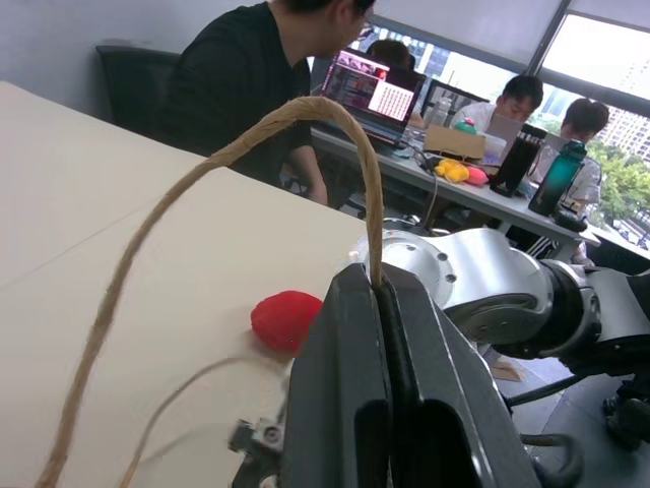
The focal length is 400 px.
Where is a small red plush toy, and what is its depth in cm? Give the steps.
Position in the image: (280, 319)
Opposite edges: (269, 346), (295, 291)
Apparent size = sqrt((295 - 269)^2 + (346 - 291)^2) = 61 px
True size ≈ 5.4 cm
Distance = focal length * true size / apparent size = 400 * 5.4 / 61 = 35.4 cm
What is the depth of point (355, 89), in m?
1.308
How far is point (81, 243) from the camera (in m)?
0.408
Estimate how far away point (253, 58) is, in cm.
89.6
